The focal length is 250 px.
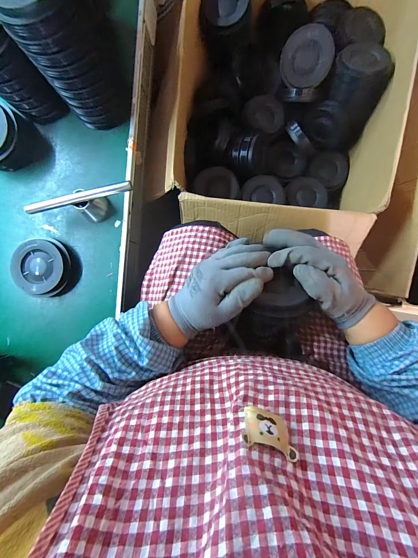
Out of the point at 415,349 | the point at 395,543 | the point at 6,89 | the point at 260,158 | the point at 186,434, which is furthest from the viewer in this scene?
the point at 260,158

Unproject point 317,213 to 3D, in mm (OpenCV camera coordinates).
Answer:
(228, -138, 514)

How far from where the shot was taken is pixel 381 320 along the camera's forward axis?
0.315 meters

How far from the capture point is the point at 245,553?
0.136 meters

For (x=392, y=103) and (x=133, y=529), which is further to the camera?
(x=392, y=103)

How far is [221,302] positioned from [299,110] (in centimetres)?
68.0

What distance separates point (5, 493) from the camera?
7.28 inches

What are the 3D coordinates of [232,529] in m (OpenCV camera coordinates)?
(0.013, 0.145, 0.143)

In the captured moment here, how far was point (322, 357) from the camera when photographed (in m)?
0.379

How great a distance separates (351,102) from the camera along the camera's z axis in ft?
2.074

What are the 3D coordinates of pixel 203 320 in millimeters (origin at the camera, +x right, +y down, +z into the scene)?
(-7, 50, 298)

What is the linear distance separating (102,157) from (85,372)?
1.444 ft

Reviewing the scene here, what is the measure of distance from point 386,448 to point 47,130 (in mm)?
739

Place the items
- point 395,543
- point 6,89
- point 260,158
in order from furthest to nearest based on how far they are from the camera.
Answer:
1. point 260,158
2. point 6,89
3. point 395,543

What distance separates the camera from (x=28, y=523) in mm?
169

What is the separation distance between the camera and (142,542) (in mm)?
153

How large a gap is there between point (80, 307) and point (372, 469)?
0.514 m

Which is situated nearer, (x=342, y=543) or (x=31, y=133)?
(x=342, y=543)

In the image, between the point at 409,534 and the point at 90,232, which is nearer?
the point at 409,534

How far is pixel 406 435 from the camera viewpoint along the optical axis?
0.203 metres

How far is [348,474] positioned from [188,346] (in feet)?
0.817

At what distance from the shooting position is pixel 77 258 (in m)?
0.513

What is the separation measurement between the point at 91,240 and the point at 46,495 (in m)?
0.424
